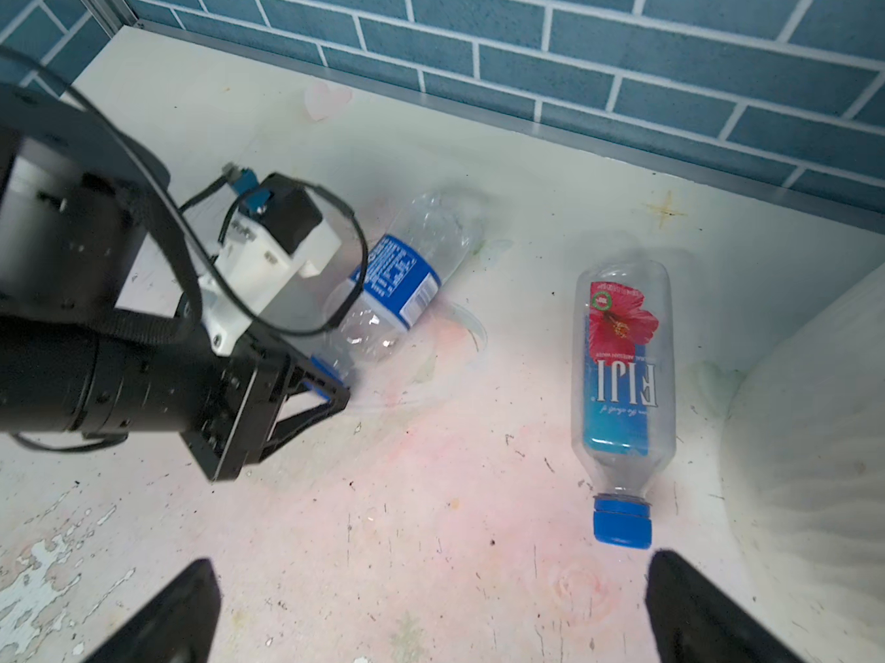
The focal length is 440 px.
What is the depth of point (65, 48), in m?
0.547
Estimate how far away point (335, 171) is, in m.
0.416
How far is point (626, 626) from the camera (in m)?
0.262
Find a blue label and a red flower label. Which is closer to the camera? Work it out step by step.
Blue label: at (401, 284), depth ≈ 30.1 cm
Red flower label: at (623, 325), depth ≈ 27.3 cm
Comparison: 27.3 < 30.1
Closer to the camera: red flower label
